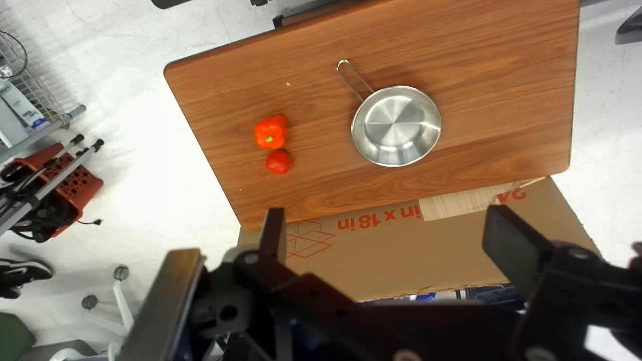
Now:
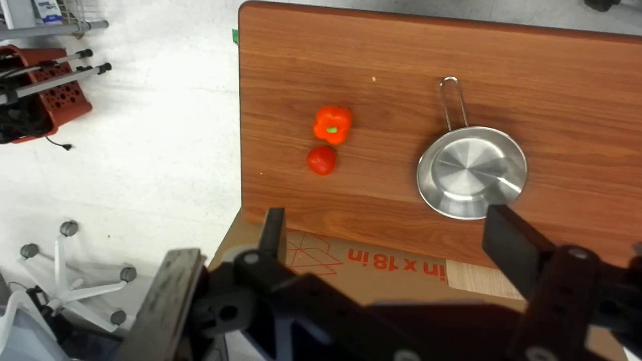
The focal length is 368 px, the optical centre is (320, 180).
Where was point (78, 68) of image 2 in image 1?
[77, 153]
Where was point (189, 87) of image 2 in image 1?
[173, 132]
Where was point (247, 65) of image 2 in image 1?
[190, 113]
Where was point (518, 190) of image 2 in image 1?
[439, 124]
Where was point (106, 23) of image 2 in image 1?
[83, 106]
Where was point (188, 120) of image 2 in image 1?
[184, 159]
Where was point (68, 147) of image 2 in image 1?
[98, 222]
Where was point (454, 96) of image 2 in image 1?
[353, 72]
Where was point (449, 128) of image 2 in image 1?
[361, 99]
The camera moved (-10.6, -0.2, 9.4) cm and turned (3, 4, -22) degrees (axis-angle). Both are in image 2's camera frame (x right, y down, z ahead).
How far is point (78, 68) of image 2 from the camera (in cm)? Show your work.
Same point in image 1: (77, 153)
Lens distortion: small
Corrected for the turn = (77, 153) rotated by (-3, -4, 22) degrees = (67, 74)
Parallax in x = 67 - 78 = -11 px
Pixels from centre = 67 - 320 = -253 px
Depth = (focal length · move right - pixels from centre · move ahead) / parallax = (368 · (-10.6) - (-253) · 9.4) / (-11) = (-3900.8 - (-2378.2)) / (-11) = -1522.6 / (-11) = 138.4 cm
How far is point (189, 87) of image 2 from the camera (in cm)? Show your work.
Same point in image 1: (173, 132)
Lens distortion: small
Corrected for the turn = (173, 132) rotated by (-3, -4, 22) degrees = (170, 93)
Parallax in x = 170 - 189 = -19 px
Pixels from centre = 170 - 320 = -150 px
Depth = (focal length · move right - pixels from centre · move ahead) / parallax = (368 · (-10.6) - (-150) · 9.4) / (-19) = (-3900.8 - (-1410)) / (-19) = -2490.8 / (-19) = 131.1 cm
